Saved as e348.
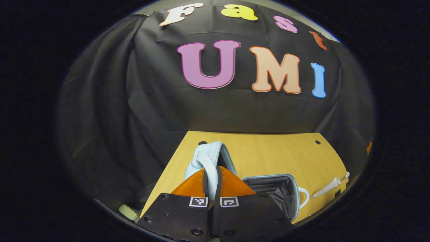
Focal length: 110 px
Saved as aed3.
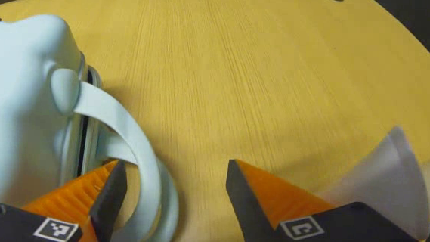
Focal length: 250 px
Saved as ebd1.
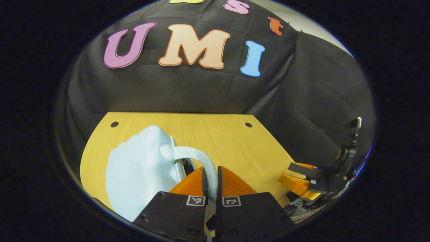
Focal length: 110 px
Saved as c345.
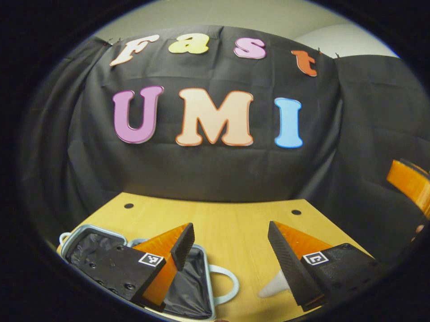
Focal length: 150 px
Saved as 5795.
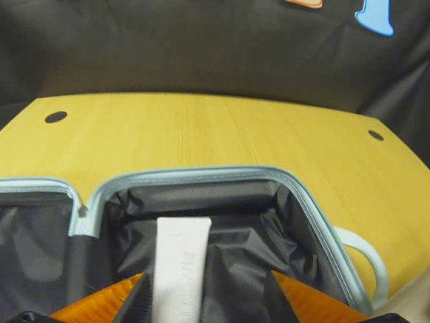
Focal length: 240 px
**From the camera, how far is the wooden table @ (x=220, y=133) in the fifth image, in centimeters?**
46.9cm

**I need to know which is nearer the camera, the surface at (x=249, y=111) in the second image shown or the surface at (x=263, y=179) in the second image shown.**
The surface at (x=263, y=179) in the second image shown

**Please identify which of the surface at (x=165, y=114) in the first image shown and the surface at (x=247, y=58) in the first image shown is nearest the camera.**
The surface at (x=247, y=58) in the first image shown

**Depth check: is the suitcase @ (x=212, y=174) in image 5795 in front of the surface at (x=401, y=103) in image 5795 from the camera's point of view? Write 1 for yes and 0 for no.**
1

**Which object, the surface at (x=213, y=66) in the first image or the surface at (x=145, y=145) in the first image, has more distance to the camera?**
The surface at (x=145, y=145) in the first image

